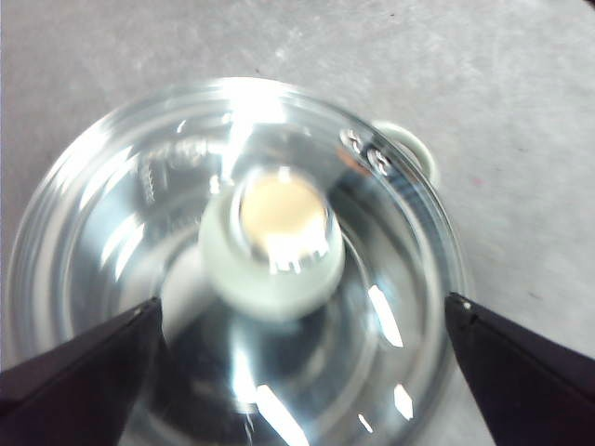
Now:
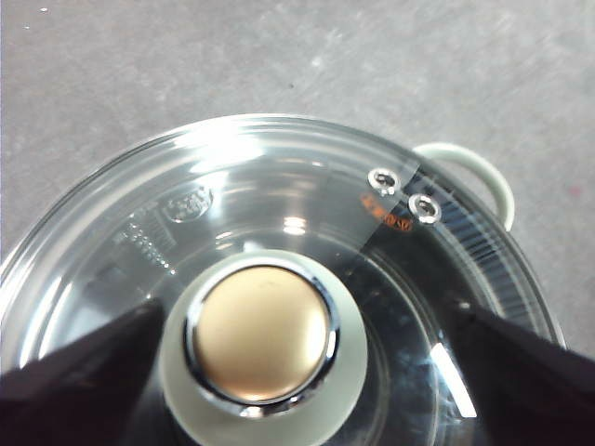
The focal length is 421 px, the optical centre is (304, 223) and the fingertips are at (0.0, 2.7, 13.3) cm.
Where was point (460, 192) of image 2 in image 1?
[403, 158]
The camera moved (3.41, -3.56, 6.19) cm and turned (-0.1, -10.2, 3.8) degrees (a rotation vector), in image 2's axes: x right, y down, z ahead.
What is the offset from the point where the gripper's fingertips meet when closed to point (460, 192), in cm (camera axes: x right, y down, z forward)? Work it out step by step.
Match in image 1: (403, 158)
Lens distortion: small
Without the rotation = (403, 158) rotated by (0.1, 10.2, -3.8) degrees = (481, 144)
Disparity in y = 144 − 192 = -48 px
Pixels from centre = 144 − 223 = -79 px
Depth = (focal length × move down − pixels from centre × move ahead) / disparity = (421 × (-3.56) − (-79) × 6.19) / (-48) = (-1498.76 − (-489.01)) / (-48) = -1009.75 / (-48) = 21.0 cm
Right of the camera = (x − centre x) × depth / focal length = (460 − 304) × 21.0 / 421 = 7.8 cm
Down from the camera = (y − centre y) × depth / focal length = (192 − 223) × 21.0 / 421 = -1.5 cm
Offset = (right, down, depth) − fingertips = (7.8, -1.5, 21.0) − (0.0, 2.7, 13.3) = (7.8, -4.2, 7.7) cm
Would closing now pinch that exact spot? no
